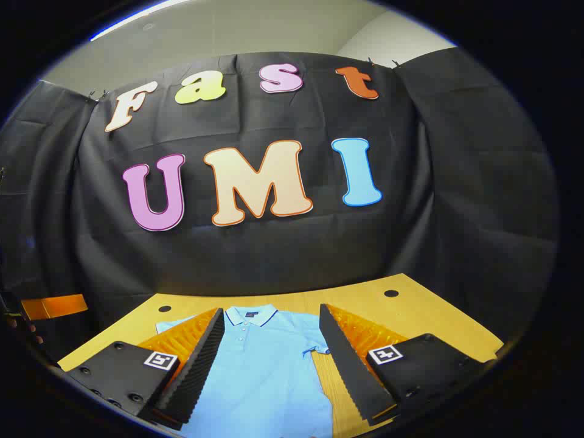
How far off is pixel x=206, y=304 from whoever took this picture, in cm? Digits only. 43.0
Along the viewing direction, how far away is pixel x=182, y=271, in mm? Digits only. 532
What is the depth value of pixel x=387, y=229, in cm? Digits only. 59.2
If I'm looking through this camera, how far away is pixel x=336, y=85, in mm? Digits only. 450
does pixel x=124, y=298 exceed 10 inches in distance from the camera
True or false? True.
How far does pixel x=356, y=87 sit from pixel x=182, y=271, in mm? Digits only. 873
